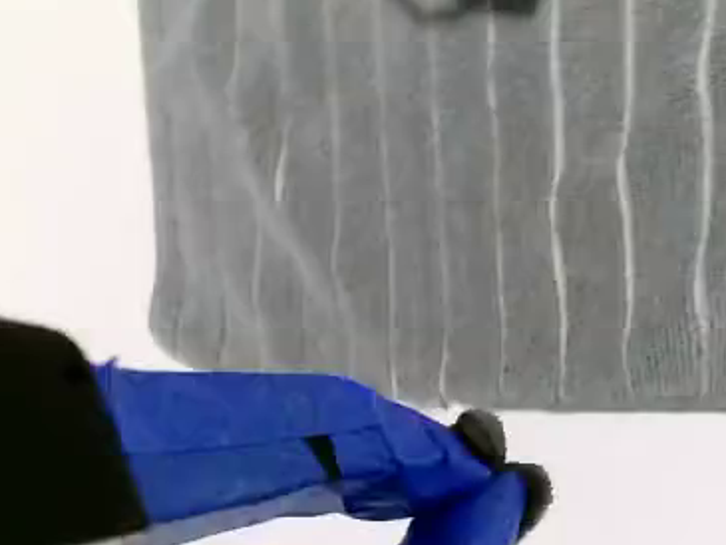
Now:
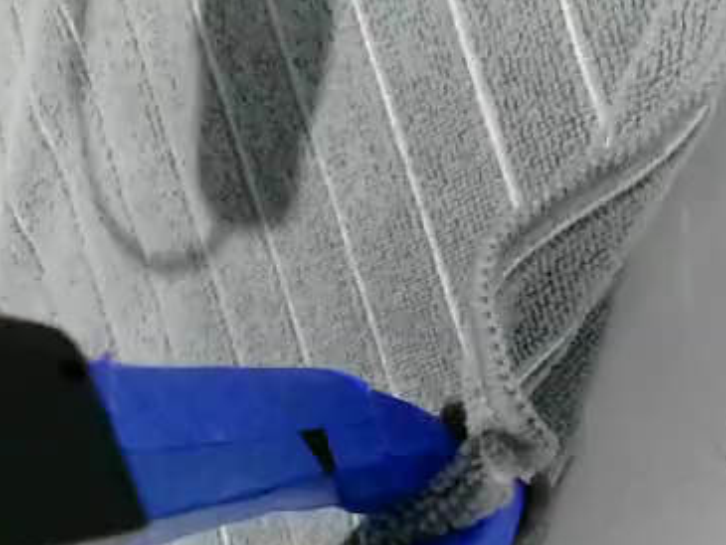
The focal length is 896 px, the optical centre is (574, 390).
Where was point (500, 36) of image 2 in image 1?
out of view
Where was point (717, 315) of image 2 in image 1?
out of view
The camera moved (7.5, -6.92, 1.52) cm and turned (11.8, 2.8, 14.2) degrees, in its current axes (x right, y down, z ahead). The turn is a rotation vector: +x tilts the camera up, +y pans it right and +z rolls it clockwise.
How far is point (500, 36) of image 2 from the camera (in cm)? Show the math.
Same point in image 1: out of view, so can't triangulate
Depth ≈ 16.7 cm
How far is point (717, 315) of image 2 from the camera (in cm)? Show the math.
Same point in image 1: out of view, so can't triangulate
Depth ≈ 17.1 cm
